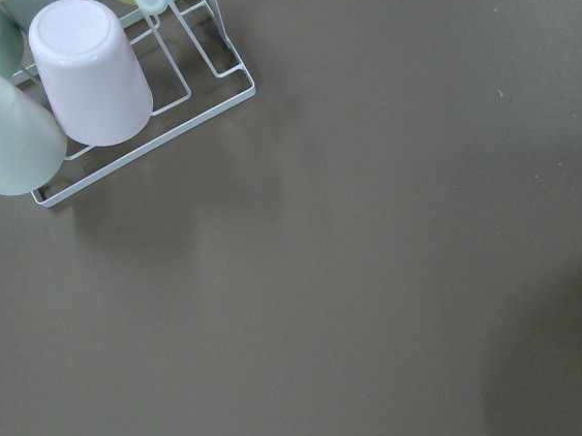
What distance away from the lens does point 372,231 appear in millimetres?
429

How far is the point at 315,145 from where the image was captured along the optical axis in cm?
44.5

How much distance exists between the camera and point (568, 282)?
418 millimetres

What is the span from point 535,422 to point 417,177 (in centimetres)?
22.6

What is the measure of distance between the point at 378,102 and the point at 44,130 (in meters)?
0.28

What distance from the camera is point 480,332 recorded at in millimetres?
411

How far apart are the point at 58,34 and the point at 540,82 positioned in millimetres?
409

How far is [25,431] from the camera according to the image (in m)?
0.40

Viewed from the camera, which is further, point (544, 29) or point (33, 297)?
point (544, 29)

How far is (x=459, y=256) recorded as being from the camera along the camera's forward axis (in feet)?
1.39

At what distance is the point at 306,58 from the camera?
46.2 centimetres

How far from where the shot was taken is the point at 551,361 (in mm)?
406

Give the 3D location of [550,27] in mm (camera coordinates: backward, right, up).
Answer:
(-464, 247, 182)

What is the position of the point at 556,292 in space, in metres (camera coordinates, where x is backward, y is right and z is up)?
(-0.416, 0.227, -0.064)

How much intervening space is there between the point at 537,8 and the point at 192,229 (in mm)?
390

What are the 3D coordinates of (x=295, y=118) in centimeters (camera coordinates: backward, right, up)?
(-45.1, 0.4, 9.3)

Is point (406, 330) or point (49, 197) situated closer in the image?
point (406, 330)

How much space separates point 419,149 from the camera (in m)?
0.44

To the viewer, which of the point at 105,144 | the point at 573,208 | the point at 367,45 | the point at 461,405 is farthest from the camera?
the point at 367,45

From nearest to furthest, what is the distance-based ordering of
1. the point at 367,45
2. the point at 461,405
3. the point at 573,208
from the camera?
the point at 461,405 → the point at 573,208 → the point at 367,45

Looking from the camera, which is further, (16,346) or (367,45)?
(367,45)

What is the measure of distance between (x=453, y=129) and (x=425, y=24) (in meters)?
0.11

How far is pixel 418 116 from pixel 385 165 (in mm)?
57
